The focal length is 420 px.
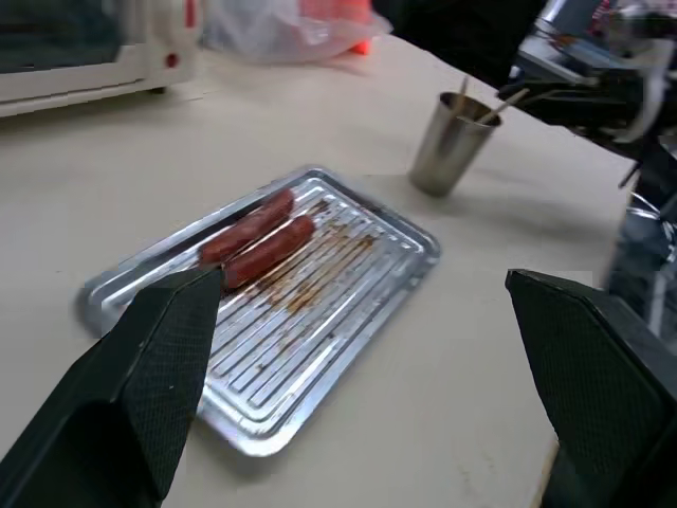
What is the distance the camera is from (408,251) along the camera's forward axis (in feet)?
1.045

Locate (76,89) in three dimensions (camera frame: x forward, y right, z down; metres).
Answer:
(0.306, -0.191, -0.123)

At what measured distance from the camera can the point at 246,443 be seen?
182 mm

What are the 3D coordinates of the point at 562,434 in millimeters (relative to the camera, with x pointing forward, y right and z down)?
(75, 43, 34)

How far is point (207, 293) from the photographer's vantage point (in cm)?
8.9

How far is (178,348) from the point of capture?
0.073 m

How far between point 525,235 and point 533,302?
12.96 inches

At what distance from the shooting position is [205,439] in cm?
18.3

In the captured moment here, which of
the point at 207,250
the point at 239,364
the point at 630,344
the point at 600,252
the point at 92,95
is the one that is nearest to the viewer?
the point at 630,344

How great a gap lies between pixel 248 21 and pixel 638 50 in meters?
0.401

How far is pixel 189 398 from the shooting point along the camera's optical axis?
7.9cm

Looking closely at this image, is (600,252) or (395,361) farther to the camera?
(600,252)

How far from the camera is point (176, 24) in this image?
335mm

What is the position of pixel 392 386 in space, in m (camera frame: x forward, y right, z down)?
(0.228, 0.033, 0.074)

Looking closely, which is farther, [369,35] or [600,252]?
[369,35]

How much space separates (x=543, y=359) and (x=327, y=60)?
1.900 feet

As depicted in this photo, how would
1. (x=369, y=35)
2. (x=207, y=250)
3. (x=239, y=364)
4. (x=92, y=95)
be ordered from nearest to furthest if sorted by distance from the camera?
(x=239, y=364)
(x=207, y=250)
(x=92, y=95)
(x=369, y=35)

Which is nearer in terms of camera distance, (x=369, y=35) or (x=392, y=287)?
(x=392, y=287)

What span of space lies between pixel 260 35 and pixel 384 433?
18.41 inches

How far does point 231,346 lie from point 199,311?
142mm

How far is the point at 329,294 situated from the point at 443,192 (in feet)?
0.630

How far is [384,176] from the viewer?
1.300 ft

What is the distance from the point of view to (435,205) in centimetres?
38.0
